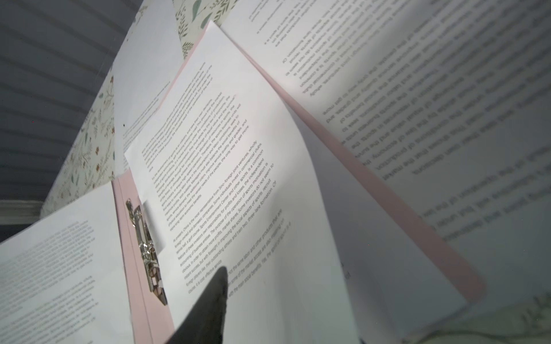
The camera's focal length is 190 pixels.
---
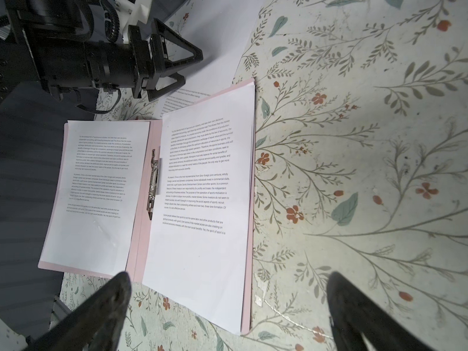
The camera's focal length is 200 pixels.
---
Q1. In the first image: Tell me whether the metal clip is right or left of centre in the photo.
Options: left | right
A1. left

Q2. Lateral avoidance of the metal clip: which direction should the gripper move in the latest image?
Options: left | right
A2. right

